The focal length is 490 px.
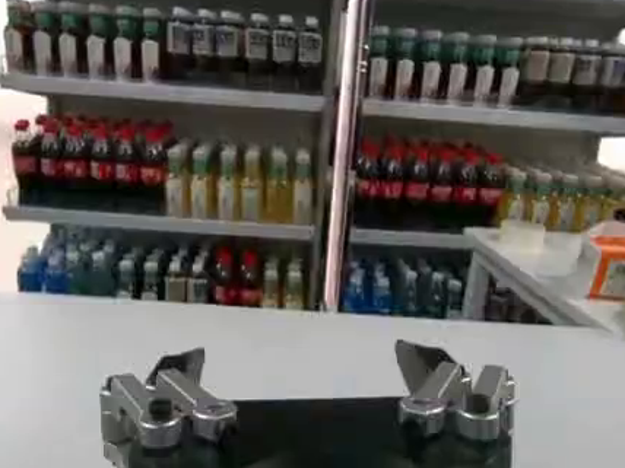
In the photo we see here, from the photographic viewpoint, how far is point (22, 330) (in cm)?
53.4

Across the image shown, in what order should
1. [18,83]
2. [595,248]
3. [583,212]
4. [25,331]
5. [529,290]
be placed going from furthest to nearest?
[583,212], [18,83], [529,290], [595,248], [25,331]

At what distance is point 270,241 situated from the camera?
1.551m

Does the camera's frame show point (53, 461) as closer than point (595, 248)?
Yes

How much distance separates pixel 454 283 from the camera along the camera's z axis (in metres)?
1.454

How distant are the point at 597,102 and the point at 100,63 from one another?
1390 millimetres

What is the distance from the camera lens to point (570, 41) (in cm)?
135.5

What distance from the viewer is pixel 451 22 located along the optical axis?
5.173ft

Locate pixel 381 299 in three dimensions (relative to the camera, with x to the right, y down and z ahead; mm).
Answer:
(204, 195, 1435)

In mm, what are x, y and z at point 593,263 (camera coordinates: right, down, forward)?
(472, 50, 825)

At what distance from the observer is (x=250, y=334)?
1.891ft

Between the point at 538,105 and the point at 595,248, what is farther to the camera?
the point at 538,105

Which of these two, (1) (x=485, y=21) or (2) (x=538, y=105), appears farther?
(1) (x=485, y=21)

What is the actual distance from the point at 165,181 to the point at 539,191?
3.509 feet

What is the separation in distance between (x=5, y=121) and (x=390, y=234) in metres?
1.555

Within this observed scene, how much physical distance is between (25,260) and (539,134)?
5.619ft

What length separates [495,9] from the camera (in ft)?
5.046

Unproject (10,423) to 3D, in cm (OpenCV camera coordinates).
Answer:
(-25.2, 15.8, 38.4)

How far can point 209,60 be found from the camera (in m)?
1.323

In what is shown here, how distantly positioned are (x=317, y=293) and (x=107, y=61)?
86.2cm

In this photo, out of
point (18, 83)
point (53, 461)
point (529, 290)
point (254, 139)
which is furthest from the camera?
point (254, 139)

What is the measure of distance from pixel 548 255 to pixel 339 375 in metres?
0.743

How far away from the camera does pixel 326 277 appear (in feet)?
4.373
